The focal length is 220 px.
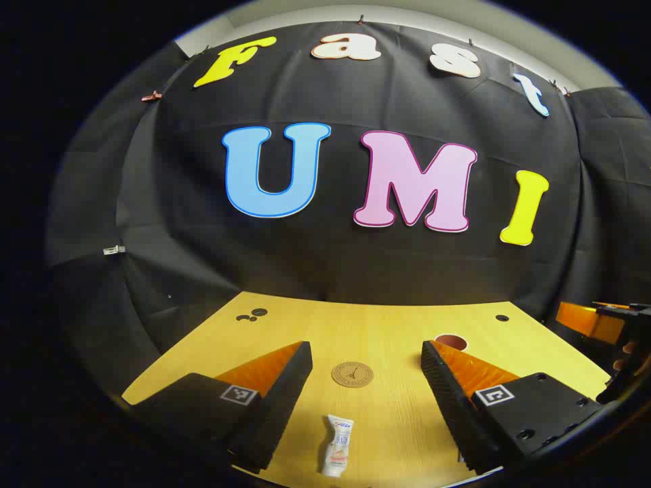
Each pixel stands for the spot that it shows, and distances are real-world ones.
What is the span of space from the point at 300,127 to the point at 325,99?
12.2 cm

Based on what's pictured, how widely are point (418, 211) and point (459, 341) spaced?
0.407 m

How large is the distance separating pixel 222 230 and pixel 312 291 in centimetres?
38.1

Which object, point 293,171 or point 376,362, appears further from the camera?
point 293,171

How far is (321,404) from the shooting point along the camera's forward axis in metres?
0.290

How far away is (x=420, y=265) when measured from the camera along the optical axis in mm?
616

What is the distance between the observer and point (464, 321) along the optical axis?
1.740ft

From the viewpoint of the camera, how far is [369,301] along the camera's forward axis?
681 mm

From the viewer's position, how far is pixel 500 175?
18.95 inches

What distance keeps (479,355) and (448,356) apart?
43.9 centimetres

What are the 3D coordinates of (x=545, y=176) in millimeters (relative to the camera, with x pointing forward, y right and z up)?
(428, 753, 293)

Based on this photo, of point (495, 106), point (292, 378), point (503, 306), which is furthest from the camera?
point (503, 306)

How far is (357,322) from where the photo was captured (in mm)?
579

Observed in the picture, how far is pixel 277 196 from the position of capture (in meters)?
0.603

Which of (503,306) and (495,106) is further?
(503,306)

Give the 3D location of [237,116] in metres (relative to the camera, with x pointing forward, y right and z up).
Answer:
(0.534, -0.302, 0.445)

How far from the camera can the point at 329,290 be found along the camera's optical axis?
2.266 feet
